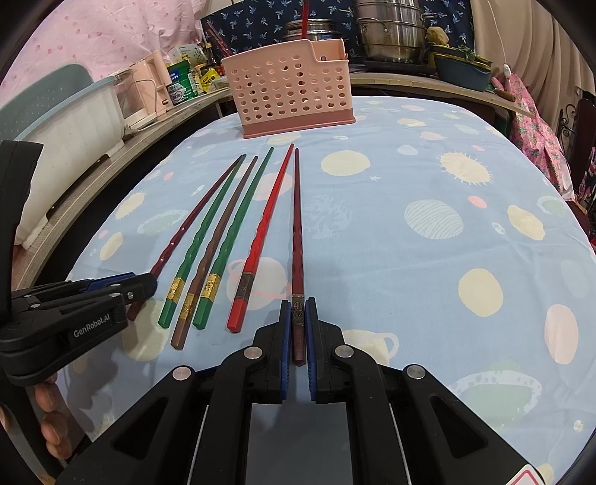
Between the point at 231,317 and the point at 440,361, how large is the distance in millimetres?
121

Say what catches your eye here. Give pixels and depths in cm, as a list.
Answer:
- pink perforated holder (291,93): 28.8 cm

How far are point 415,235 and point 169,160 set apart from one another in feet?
1.423

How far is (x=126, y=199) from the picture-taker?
308mm

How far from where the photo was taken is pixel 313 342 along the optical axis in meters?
0.082

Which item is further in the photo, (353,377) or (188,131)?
(188,131)

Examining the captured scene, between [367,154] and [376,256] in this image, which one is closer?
[376,256]

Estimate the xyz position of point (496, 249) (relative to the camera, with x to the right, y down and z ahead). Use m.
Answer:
(0.146, -0.001, 0.125)

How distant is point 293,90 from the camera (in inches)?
11.09

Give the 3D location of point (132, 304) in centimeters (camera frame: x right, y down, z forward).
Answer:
(-13.8, 4.5, 15.1)

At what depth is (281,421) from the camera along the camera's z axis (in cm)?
9.0

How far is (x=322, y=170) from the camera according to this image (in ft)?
0.746

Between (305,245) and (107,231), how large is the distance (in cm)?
30.2

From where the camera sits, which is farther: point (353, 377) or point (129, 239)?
point (129, 239)

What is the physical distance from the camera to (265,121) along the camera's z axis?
0.322 m

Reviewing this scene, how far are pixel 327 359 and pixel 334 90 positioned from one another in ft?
1.144

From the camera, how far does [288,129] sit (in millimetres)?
327

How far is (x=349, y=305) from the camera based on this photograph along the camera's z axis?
4.99 inches
